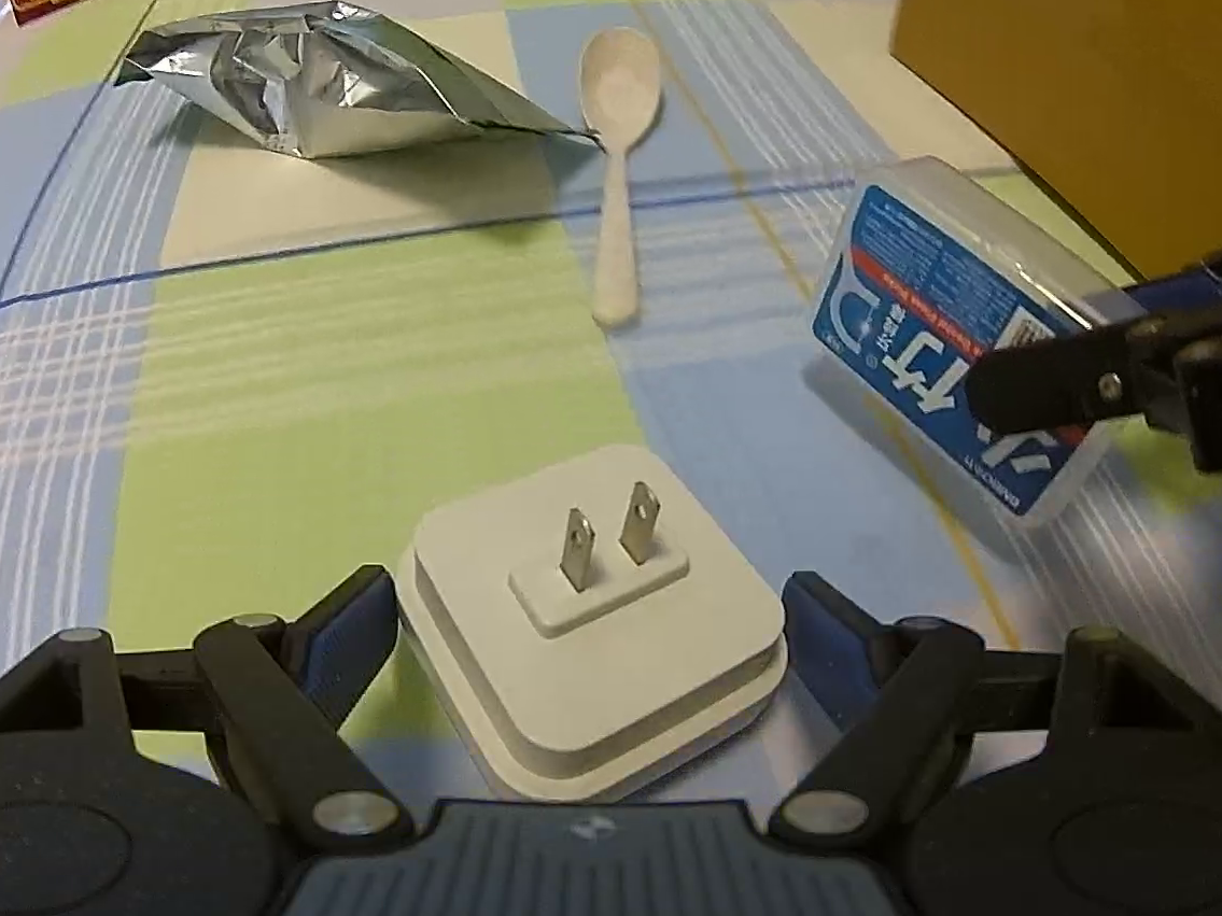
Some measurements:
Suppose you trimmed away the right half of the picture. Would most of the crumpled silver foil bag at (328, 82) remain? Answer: yes
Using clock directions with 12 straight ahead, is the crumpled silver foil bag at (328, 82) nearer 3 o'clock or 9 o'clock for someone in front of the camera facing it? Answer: 3 o'clock
